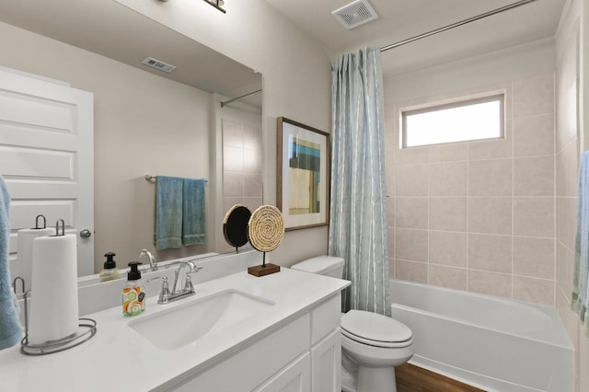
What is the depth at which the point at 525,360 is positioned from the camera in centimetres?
166

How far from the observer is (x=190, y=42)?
52.4 inches

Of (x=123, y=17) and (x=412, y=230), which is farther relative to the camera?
(x=412, y=230)

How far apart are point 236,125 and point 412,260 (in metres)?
2.11

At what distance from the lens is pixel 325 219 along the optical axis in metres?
2.29

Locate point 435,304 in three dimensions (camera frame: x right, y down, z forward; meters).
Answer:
(1.26, 0.96, 2.46)

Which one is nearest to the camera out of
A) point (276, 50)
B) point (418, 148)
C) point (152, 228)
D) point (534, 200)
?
point (152, 228)

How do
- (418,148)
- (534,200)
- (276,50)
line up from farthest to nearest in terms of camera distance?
(418,148)
(534,200)
(276,50)

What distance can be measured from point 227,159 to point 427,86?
212 centimetres

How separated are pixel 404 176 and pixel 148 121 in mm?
2312

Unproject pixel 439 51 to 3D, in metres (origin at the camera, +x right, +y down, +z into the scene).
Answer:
(1.19, -1.19, 2.28)

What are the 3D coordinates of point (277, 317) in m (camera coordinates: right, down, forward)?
(-0.06, 0.42, 0.97)

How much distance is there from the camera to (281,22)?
1863 millimetres

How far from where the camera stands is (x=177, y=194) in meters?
1.27

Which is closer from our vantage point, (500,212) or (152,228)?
(152,228)

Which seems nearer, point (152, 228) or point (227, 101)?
point (152, 228)

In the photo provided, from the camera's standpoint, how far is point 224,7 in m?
1.50

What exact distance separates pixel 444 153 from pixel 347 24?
1.41m

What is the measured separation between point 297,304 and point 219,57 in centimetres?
128

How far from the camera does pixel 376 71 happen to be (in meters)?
2.07

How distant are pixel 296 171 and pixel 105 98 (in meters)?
1.20

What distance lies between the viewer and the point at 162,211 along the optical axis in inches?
47.6

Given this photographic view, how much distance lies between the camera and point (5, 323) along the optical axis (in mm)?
520
